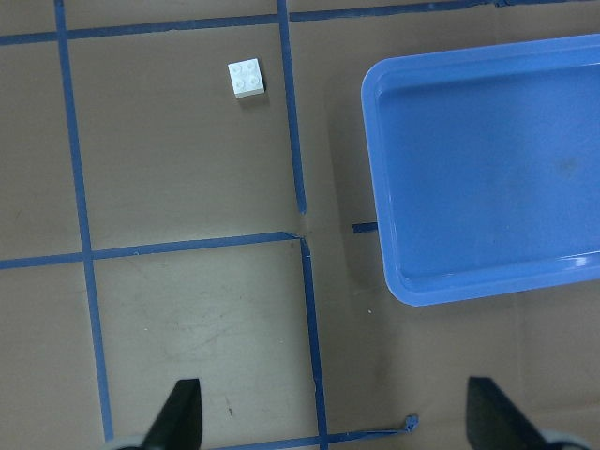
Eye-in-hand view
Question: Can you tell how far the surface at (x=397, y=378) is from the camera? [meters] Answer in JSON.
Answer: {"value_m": 0.502}

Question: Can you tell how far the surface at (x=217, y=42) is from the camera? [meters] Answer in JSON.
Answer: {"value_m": 0.477}

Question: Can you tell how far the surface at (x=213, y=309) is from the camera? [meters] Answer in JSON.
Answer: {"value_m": 0.490}

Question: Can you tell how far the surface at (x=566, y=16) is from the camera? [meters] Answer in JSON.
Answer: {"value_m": 0.491}

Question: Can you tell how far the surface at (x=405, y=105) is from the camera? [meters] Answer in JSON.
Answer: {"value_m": 0.484}

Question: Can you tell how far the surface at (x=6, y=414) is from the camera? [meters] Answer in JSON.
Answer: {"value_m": 0.483}

